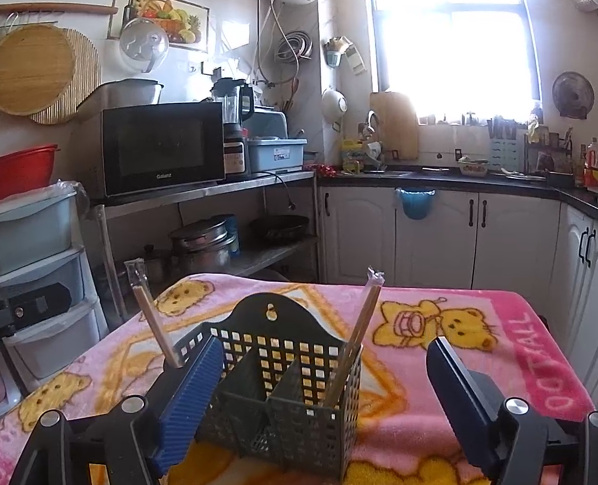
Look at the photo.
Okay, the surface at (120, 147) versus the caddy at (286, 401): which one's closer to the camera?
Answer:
The caddy at (286, 401), by the look of it.
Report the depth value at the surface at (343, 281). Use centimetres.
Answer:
Around 179.3 centimetres.
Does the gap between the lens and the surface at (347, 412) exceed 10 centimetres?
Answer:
Yes
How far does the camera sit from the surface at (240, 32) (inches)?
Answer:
I'd say 61.1 inches.
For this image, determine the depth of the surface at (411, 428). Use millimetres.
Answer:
It's 277 millimetres away.
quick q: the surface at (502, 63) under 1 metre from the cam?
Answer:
No
